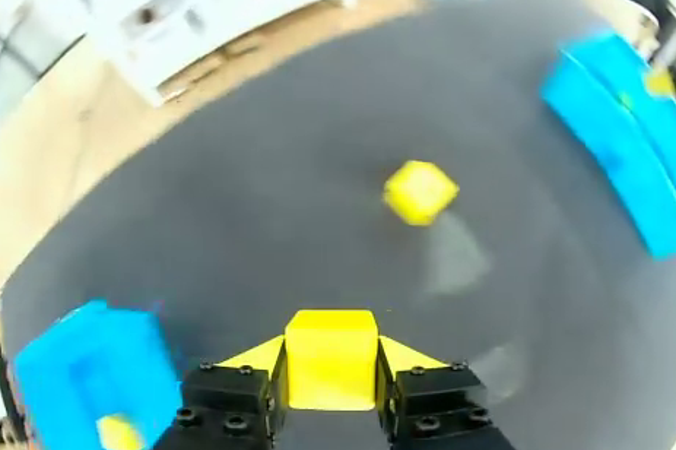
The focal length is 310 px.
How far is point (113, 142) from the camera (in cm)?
119.8
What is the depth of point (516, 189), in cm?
23.2
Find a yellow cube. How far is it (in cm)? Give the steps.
Pixel: (419, 189)
Opposite edges: (398, 171), (439, 211)
Size in pixels = sqrt((439 - 398)^2 + (211 - 171)^2) = 57 px
Physical size: about 4.0 cm
Distance = focal length * physical size / size in pixels = 310 * 4.0 / 57 = 21.8 cm
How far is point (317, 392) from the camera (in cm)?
10.2
